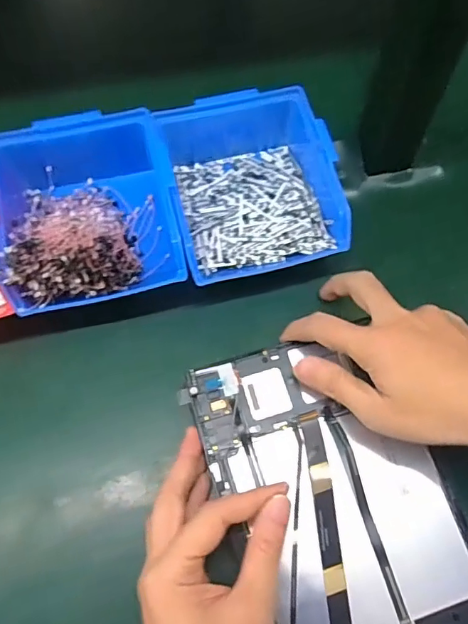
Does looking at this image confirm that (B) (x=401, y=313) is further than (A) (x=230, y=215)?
No

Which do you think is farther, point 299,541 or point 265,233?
point 265,233

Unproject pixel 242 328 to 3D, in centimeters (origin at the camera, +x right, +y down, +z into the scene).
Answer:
(0.9, 1.5, 43.3)

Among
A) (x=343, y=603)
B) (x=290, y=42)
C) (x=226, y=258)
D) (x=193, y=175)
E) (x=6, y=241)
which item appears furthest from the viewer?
(x=290, y=42)

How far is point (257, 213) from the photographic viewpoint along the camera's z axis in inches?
16.05

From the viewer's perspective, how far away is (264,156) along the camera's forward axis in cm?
44.9

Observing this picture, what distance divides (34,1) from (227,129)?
41.21 inches

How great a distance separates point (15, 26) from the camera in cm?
130.7

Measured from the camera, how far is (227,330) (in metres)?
0.436

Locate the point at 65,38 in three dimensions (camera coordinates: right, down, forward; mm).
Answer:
(-407, -666, 1304)

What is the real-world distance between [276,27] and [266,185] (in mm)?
830

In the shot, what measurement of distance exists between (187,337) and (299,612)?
236mm

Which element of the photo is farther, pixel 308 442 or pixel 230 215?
pixel 230 215

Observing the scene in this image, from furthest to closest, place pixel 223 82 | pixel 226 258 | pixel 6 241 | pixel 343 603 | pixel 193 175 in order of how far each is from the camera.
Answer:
pixel 223 82, pixel 193 175, pixel 226 258, pixel 6 241, pixel 343 603

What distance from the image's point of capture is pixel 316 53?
42.64 inches

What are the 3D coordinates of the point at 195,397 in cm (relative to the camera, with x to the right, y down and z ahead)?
(-2.6, 6.0, 34.7)

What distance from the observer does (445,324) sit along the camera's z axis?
31.1cm

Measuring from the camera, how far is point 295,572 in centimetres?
30.1

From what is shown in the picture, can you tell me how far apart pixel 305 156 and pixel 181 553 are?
319mm

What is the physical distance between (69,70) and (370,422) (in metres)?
1.363

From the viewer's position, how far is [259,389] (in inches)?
13.79

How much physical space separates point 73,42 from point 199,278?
119.2 cm

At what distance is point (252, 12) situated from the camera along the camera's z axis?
1.089 m
